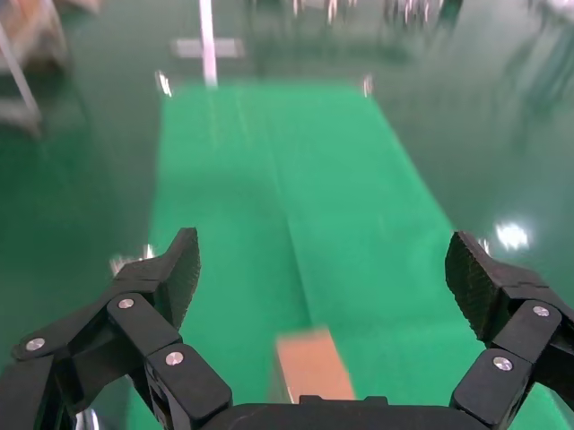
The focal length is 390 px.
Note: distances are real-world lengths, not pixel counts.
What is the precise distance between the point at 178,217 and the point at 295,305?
0.943ft

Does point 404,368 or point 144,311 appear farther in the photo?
point 404,368

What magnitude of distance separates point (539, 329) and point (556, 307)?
0.014 metres

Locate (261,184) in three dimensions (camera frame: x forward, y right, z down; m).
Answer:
(0.801, -0.051, -0.063)

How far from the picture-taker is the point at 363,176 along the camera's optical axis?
0.819 meters

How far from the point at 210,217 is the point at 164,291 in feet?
2.102

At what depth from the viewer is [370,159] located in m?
0.852

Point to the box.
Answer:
[310, 365]

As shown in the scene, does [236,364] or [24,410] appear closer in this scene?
[24,410]

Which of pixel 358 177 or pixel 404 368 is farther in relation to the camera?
pixel 358 177

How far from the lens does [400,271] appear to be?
25.94 inches

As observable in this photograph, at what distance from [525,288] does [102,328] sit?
115 mm

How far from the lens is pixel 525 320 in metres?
0.092

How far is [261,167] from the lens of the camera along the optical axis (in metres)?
0.834

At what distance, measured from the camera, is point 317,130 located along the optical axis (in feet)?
3.012

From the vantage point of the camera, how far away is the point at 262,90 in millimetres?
1034

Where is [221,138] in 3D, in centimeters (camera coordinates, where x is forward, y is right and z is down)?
(89.8, -14.9, -17.4)

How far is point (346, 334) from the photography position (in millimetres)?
584
